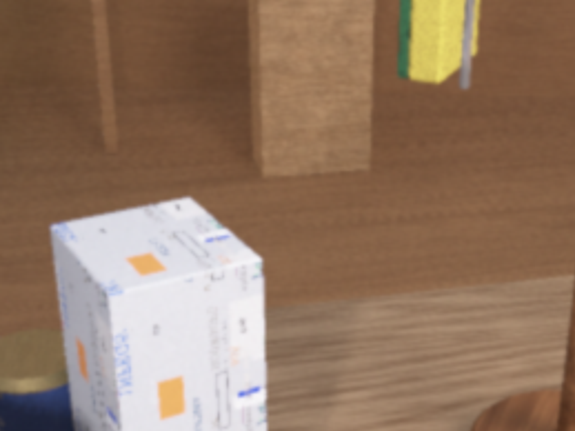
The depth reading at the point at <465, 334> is 30.9 inches.
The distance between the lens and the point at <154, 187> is 112.2 inches.
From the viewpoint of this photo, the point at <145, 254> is 17.1 inches away.
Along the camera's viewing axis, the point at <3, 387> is 19.3 inches out.
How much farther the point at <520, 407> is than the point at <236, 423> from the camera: 8.6 inches.
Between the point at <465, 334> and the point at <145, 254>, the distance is 15.9 inches.
